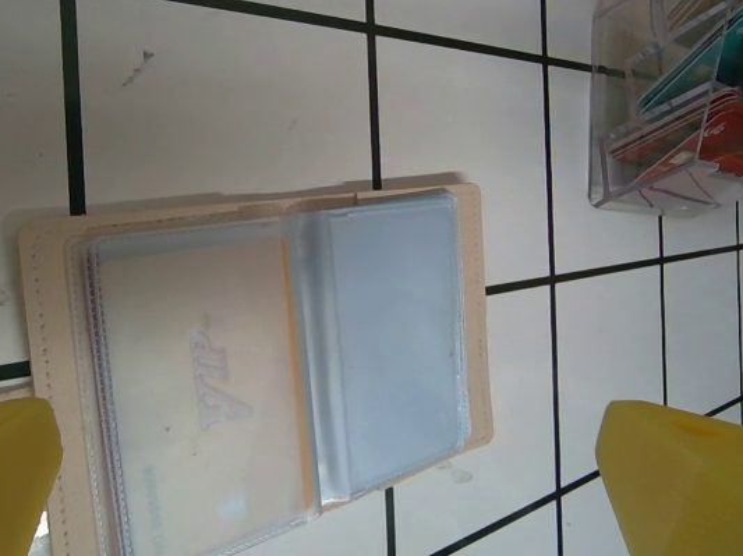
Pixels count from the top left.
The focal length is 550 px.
**Question:** How far across, left or right, is the light blue card located at (393, 333) from the jaws? Tell me briefly.
**Answer:** Approximately 0.9 inches right.

**Question:** Figure out the distance from the fingertips to the tan card holder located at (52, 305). Tell me briefly.
**Answer:** About 3.3 inches from the tan card holder.

**Question:** What lateral offset separates the pale yellow card located at (191, 375) from the gripper's fingertips? Tell me briefly.
**Answer:** 1.5 inches left or so.

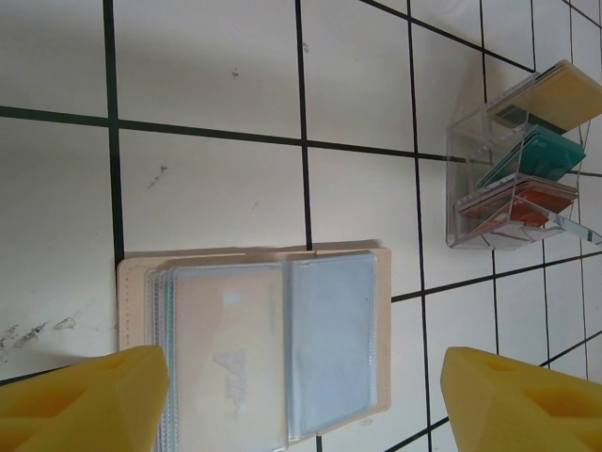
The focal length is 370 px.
**Question:** How far across, left or right, is the light blue card from the jaws? Tell me briefly.
**Answer:** Approximately 0.6 inches right.

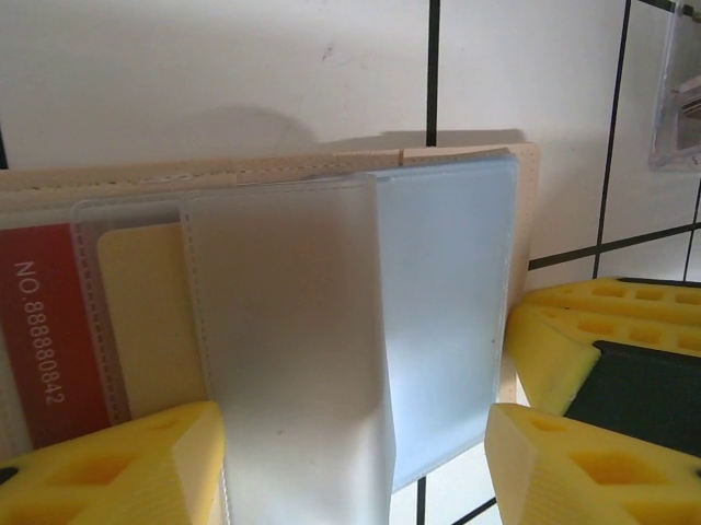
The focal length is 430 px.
**Question:** How far across, left or right, is the red number-printed card located at (45, 328) from the jaws? Tell me briefly.
**Answer:** Approximately 2.2 inches left.

